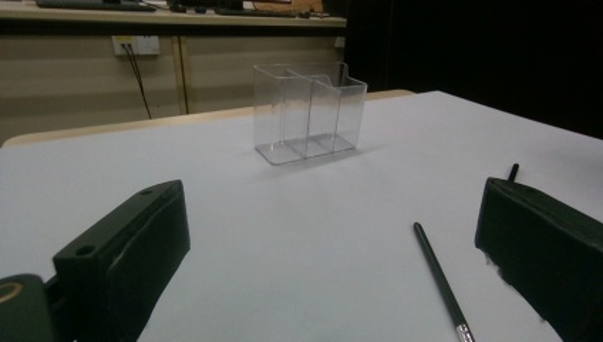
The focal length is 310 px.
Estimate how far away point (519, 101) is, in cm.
106.9
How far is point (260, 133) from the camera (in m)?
0.366
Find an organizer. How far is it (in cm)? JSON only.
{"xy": [309, 106], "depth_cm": 33.8}
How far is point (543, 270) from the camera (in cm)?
7.1
